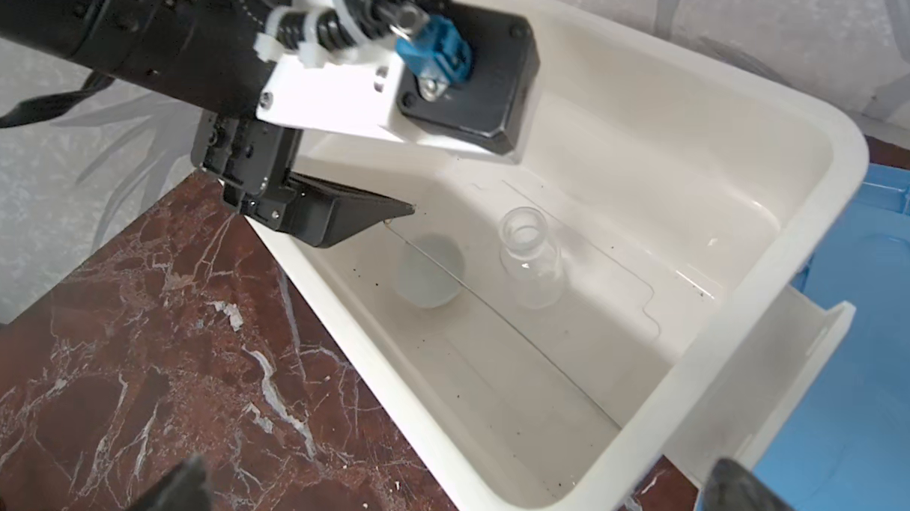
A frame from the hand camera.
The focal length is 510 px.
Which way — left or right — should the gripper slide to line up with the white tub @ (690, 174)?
right
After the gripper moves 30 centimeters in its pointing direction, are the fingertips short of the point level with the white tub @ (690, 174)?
nope
